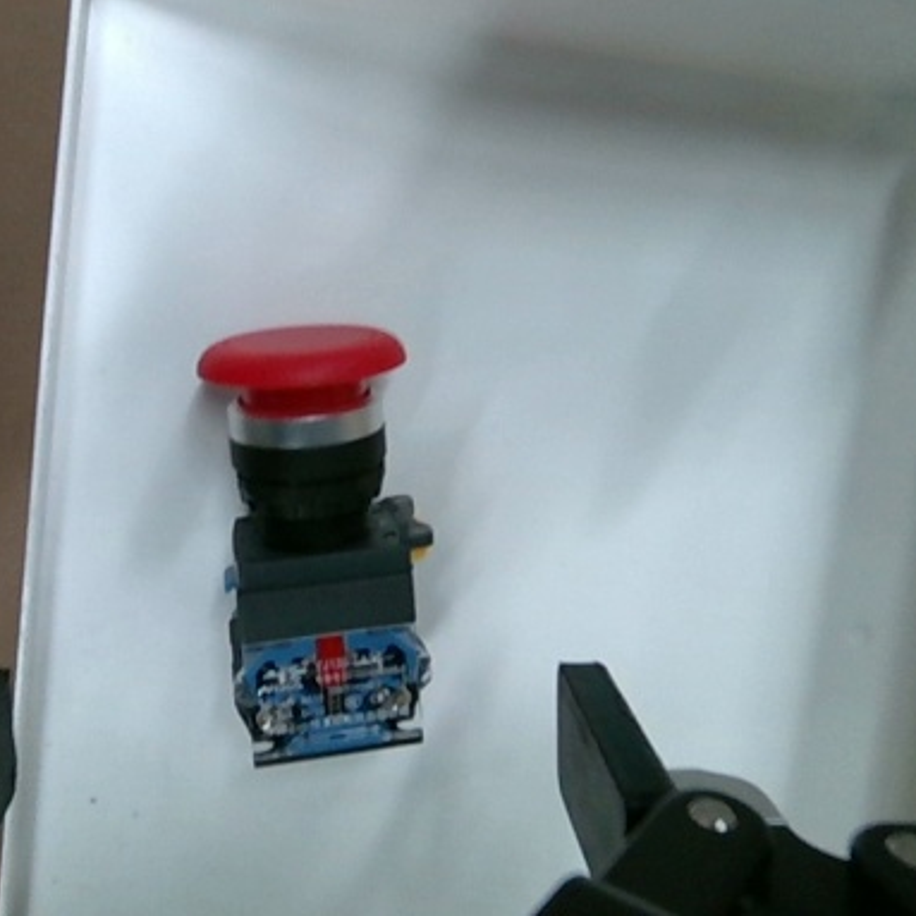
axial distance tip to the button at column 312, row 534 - 3.0 centimetres
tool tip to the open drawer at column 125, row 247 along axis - 4.2 centimetres
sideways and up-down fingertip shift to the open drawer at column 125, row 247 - Left by 3.5 centimetres, up by 7.6 centimetres
